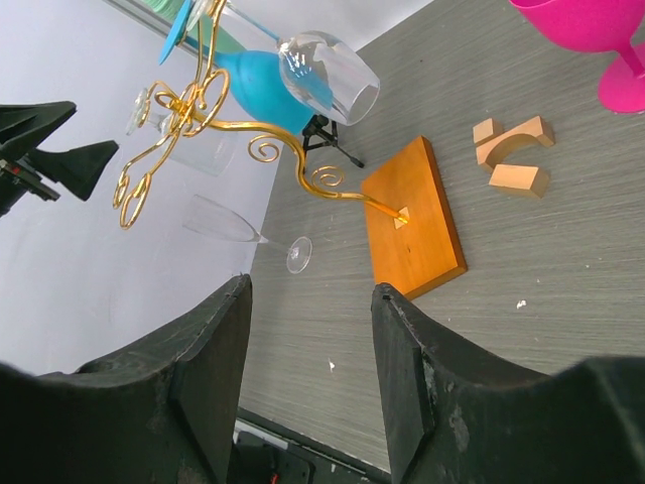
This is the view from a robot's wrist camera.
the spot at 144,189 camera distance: 35.6 cm
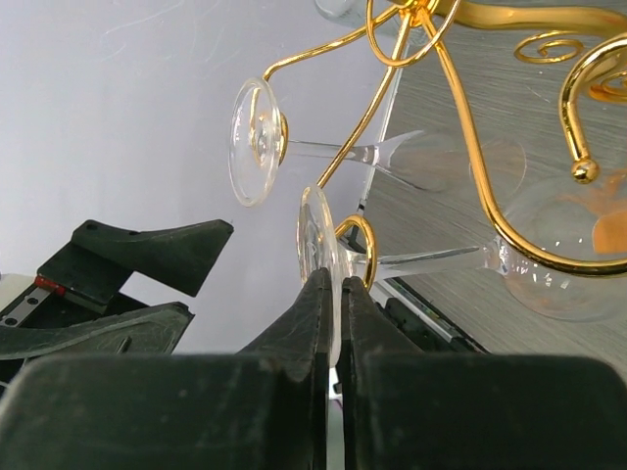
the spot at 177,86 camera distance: 59.5 cm
